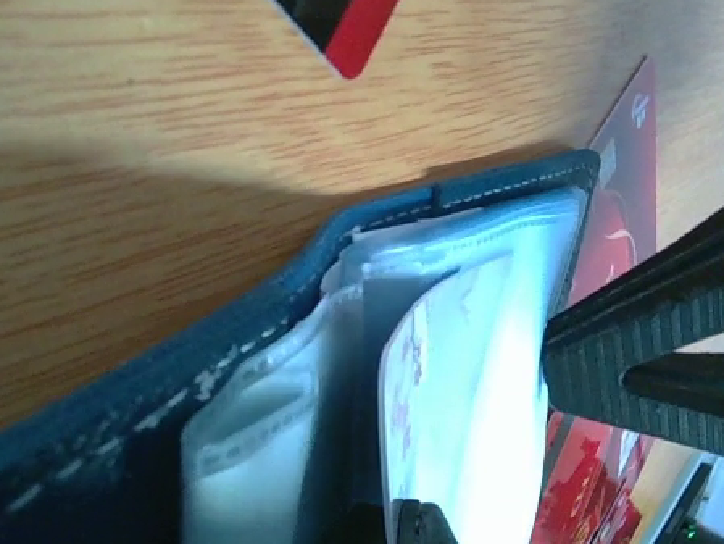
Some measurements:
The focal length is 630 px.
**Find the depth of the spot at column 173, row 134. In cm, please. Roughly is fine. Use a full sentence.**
The camera is separated from the spot at column 173, row 134 by 6 centimeters.

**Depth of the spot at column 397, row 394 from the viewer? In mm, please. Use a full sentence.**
Measured from the camera, the spot at column 397, row 394 is 89 millimeters away.

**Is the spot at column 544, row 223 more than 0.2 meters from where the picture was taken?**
No.

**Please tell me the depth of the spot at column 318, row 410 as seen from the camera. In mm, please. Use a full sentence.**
Relative to the camera, the spot at column 318, row 410 sits at a depth of 81 millimeters.

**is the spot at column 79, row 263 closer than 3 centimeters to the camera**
No.

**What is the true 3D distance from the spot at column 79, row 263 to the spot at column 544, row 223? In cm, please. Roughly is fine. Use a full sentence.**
The estimated distance from the spot at column 544, row 223 to the spot at column 79, row 263 is 8 centimeters.

